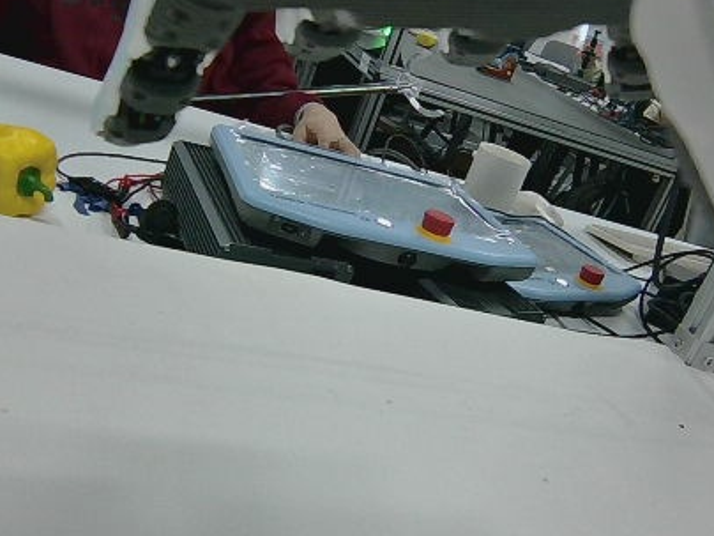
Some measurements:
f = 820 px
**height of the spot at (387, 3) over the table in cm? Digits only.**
23.4

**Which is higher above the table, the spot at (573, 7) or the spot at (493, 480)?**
spot at (573, 7)

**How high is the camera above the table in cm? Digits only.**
24.3

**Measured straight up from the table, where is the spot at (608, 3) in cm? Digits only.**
24.4

